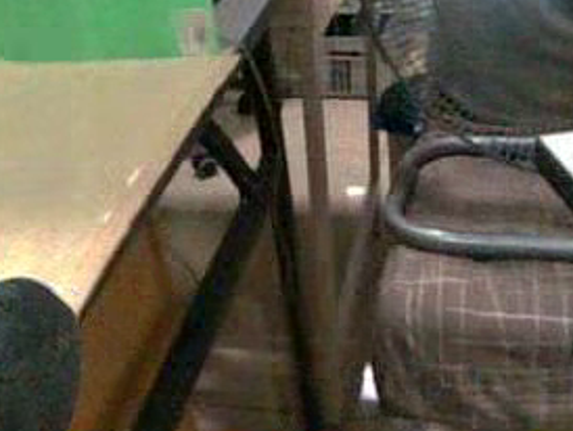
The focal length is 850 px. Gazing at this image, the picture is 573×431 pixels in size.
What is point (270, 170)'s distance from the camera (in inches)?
30.78

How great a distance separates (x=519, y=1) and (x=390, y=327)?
0.334 m

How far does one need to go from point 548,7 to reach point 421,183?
0.916ft

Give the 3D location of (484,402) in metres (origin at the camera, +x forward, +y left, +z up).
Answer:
(0.835, -0.196, -0.185)

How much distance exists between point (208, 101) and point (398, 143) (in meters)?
0.643

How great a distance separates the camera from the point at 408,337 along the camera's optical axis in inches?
33.09

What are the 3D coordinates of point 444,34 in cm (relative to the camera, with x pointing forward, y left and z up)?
(84.2, -15.5, 17.7)

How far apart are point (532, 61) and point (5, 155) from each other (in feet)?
1.729

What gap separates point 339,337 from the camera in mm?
1123

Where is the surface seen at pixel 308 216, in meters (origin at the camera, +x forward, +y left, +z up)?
(1.024, -0.026, -0.002)

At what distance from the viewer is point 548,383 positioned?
80.8 cm

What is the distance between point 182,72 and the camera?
576 mm

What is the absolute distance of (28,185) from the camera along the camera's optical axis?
45.8cm

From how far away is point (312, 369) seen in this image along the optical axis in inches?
42.19

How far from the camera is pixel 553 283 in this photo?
828 millimetres

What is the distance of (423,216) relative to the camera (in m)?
0.944

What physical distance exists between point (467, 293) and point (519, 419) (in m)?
0.133
